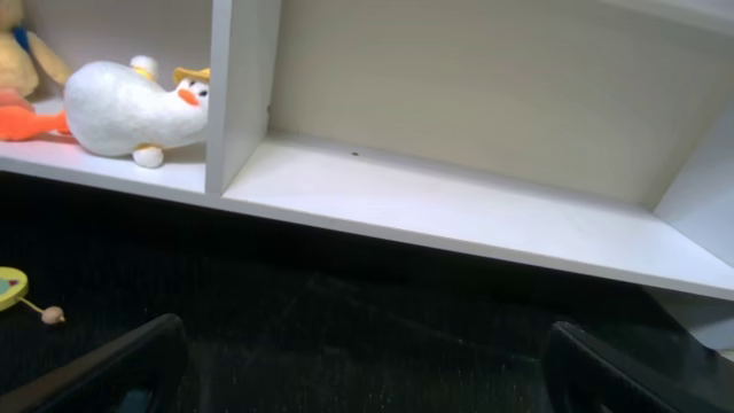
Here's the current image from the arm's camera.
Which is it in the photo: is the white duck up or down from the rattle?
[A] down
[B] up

[B]

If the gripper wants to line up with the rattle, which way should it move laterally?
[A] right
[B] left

[B]

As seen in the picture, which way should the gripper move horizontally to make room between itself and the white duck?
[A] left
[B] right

[B]

